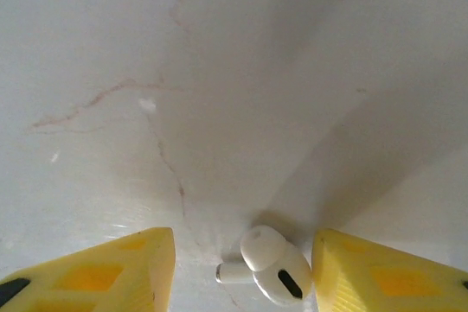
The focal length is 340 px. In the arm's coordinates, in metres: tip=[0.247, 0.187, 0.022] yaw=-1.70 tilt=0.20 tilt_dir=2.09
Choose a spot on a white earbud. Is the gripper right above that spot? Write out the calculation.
White earbud: pixel (268, 264)
Going straight down, the gripper lands at: (243, 244)
Error right in the picture ≈ 0.007 m
Error up in the picture ≈ -0.001 m
Picture right, in the arm's axes = (cos(yaw), sin(yaw)) = (cos(-1.70), sin(-1.70)) = (-0.129, -0.992)
Picture up, in the arm's axes = (-sin(yaw), cos(yaw)) = (0.992, -0.129)
Move = error right × picture right + error up × picture up = 0.007 × (-0.129, -0.992) + (-0.001) × (0.992, -0.129) = (-0.002, -0.007) m
New position = tip + move = (0.247, 0.187) + (-0.002, -0.007) = (0.245, 0.180) m
Length of the move = √((-0.002)² + (-0.007)²) = 0.007 m
Lined up (within 0.02 m)? 0.007 < 0.02, so yes
